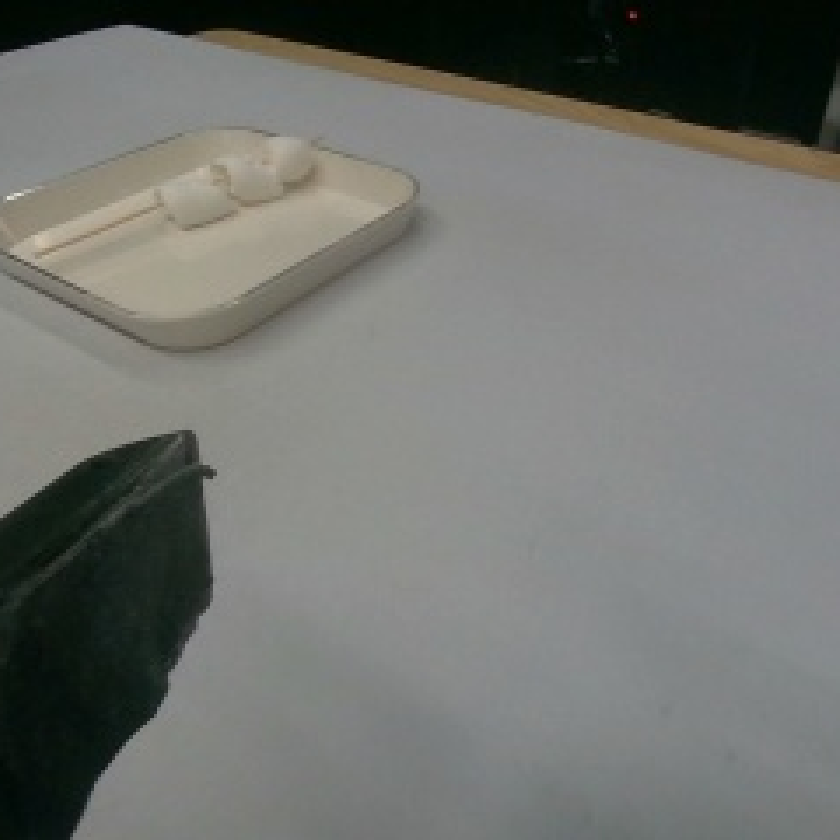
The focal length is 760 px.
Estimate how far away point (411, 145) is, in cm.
43.3
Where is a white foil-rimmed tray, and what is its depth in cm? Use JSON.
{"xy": [173, 285], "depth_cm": 30.8}
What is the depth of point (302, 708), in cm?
17.2
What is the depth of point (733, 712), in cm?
17.1
